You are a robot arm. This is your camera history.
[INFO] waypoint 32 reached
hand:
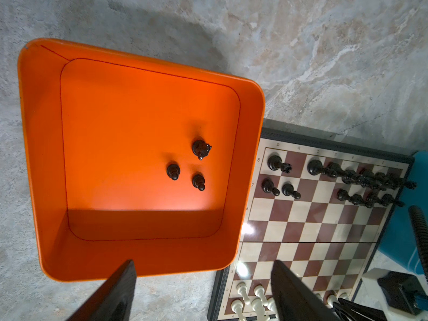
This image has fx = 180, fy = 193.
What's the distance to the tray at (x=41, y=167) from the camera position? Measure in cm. 13.6 cm.
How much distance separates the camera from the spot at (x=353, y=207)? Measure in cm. 29.3 cm.
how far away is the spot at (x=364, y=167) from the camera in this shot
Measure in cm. 27.9 cm.
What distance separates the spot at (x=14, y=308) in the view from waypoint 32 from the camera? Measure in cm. 19.8 cm.
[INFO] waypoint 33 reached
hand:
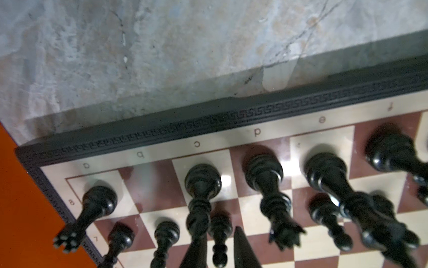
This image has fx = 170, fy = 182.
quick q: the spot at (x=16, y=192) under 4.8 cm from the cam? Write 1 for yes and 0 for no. 0
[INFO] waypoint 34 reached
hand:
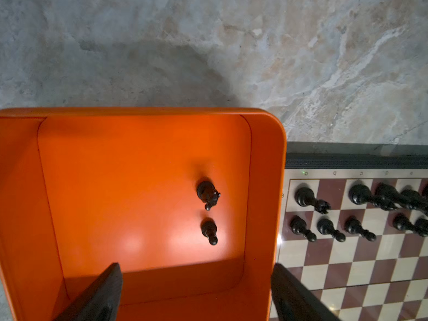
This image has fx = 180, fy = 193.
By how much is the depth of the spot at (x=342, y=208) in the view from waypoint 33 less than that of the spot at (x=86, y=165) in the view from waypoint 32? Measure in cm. 11.5 cm.
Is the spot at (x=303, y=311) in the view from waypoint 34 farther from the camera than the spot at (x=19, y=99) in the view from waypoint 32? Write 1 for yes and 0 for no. 0
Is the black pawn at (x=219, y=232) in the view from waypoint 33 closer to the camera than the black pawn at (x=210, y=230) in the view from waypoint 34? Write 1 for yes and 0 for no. 1
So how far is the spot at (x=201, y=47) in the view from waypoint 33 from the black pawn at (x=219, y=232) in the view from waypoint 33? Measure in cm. 9.5 cm.
